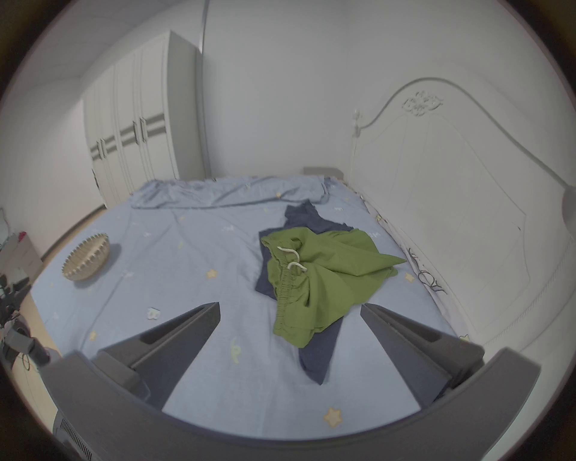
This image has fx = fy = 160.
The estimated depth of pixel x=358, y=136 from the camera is 93 centimeters.
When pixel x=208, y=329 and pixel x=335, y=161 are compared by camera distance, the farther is pixel x=335, y=161.
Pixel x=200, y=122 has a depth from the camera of 137 centimeters.
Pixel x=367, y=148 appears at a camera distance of 83 centimeters.
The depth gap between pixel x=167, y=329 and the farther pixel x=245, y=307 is 29 centimeters.
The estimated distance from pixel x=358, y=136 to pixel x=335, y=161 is 70 centimeters.
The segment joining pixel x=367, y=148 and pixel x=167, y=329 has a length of 109 centimeters.
